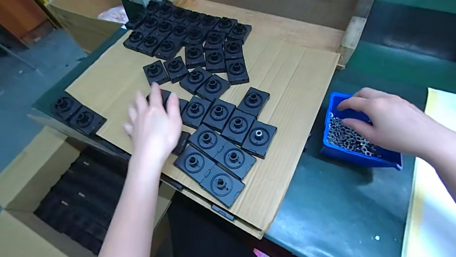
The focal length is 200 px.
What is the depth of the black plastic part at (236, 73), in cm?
41.1
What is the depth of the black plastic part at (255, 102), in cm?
37.2
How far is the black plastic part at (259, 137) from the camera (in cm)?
33.0
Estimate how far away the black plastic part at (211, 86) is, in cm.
39.2
